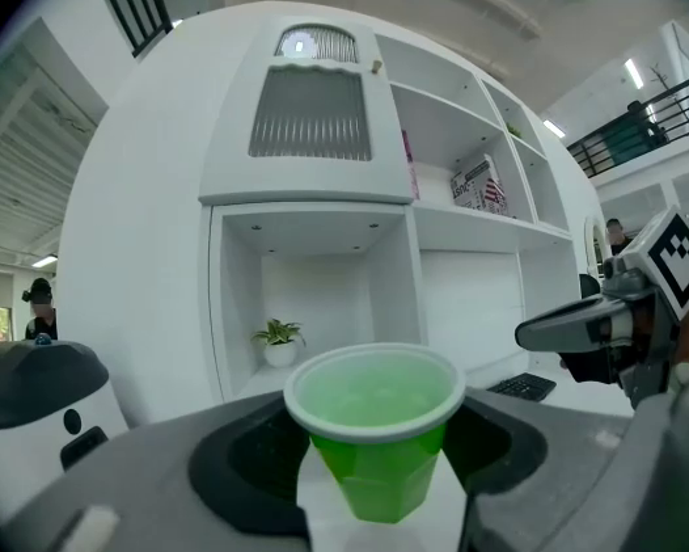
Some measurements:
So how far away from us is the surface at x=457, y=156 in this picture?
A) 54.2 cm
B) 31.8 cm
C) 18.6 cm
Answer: A
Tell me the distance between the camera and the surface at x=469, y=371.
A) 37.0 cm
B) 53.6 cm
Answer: B
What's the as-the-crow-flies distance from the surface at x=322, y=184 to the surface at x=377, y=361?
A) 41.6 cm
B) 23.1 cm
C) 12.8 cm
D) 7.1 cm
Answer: B
